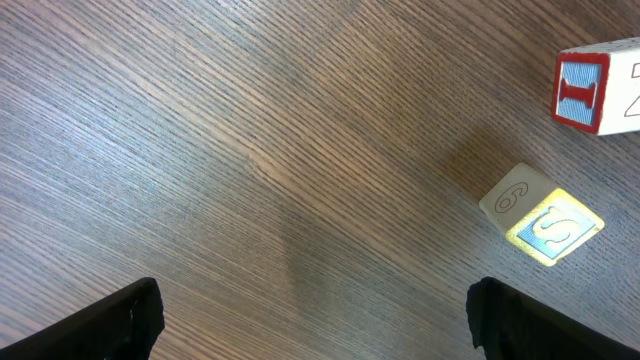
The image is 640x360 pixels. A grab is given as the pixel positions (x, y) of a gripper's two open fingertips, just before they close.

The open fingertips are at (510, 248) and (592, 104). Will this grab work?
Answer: No

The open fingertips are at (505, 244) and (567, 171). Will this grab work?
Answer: Yes

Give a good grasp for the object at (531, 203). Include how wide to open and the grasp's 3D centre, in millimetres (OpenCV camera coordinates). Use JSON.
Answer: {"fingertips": [[496, 240], [561, 165]], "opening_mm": 47, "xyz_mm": [101, 12, 157]}

